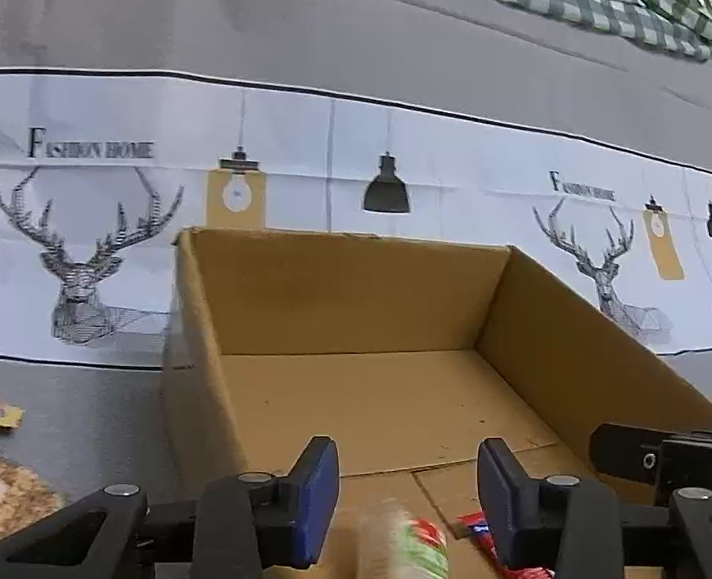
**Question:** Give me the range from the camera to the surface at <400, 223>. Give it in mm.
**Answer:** It's roughly 672 millimetres from the lens.

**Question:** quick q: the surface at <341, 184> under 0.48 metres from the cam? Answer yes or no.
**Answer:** no

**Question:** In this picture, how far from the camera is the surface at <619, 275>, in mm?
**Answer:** 763 millimetres.

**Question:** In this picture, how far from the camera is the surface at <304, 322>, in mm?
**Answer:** Maybe 461 millimetres.

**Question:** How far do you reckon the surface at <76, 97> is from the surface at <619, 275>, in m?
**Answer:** Estimated: 0.689 metres.

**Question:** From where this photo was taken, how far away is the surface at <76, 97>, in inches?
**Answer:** Estimated at 20.4 inches.

